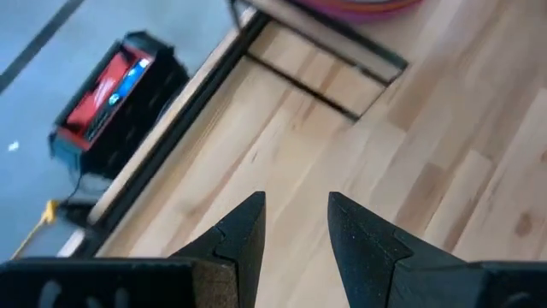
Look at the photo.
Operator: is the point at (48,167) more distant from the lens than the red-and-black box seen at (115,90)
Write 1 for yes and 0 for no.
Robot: 1
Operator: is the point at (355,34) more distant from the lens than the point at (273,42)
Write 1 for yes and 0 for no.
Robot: 0
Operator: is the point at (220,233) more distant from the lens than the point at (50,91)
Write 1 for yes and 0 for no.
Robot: 0
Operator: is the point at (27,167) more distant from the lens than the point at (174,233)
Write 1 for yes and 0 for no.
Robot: 1
